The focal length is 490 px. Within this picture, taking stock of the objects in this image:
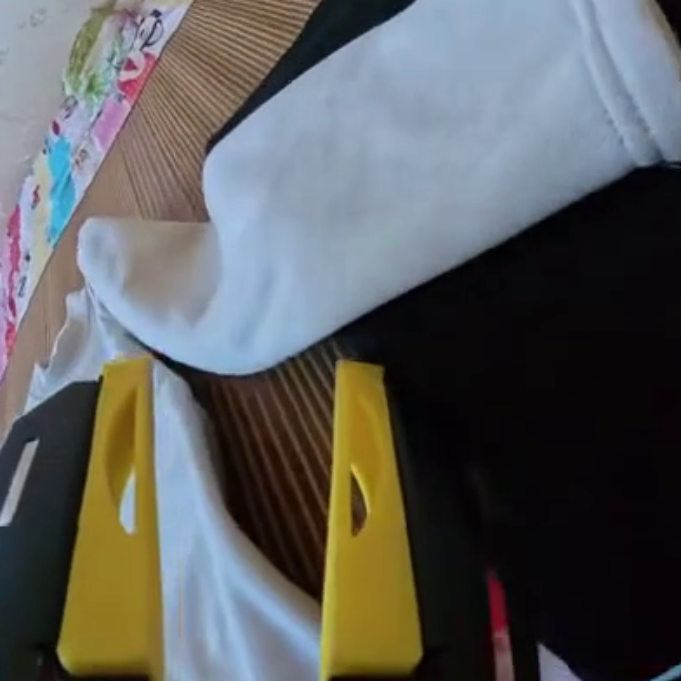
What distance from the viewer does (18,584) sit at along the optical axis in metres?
0.056

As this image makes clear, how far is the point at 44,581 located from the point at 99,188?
2.818 ft

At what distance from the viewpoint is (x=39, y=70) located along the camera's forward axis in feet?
3.973

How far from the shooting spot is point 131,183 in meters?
0.646

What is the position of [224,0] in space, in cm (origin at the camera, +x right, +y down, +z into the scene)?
(-14.3, -49.7, 60.6)

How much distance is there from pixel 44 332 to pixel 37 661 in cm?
87.4

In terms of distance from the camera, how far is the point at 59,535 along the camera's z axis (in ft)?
0.212

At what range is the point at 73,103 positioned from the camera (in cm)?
119.3

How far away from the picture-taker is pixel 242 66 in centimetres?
49.5

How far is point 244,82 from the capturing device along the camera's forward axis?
1.572 ft

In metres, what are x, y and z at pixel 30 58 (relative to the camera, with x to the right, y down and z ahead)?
(-0.906, -0.909, 1.174)

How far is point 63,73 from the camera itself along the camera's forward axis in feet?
4.122

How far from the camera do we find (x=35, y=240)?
1046mm

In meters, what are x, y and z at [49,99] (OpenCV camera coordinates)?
(-0.893, -0.804, 1.286)
